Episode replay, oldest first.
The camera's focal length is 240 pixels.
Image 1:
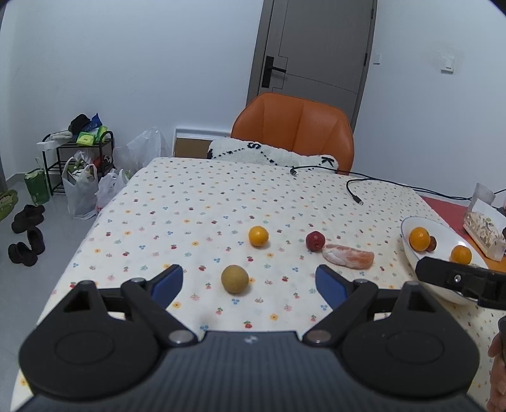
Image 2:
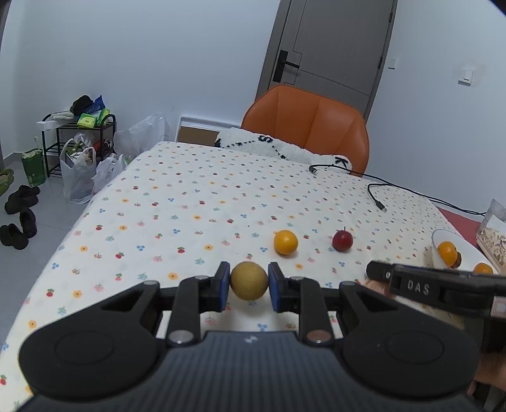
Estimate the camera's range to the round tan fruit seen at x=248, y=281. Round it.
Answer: 14 cm
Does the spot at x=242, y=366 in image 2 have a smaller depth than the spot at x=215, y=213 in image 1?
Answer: Yep
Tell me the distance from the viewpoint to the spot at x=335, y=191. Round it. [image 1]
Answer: 47 cm
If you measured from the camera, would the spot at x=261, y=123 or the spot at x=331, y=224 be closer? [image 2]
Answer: The spot at x=331, y=224
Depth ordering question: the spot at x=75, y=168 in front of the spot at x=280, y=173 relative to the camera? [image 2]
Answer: Nope
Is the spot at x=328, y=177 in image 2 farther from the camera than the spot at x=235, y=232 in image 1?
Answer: Yep
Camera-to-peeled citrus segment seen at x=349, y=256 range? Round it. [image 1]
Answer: 26 cm
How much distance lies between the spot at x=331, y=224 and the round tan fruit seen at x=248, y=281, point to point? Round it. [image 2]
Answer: 20 cm
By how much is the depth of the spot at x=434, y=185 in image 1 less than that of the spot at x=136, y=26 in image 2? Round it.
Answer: 19 cm
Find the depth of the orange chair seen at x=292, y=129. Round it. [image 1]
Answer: 90 cm
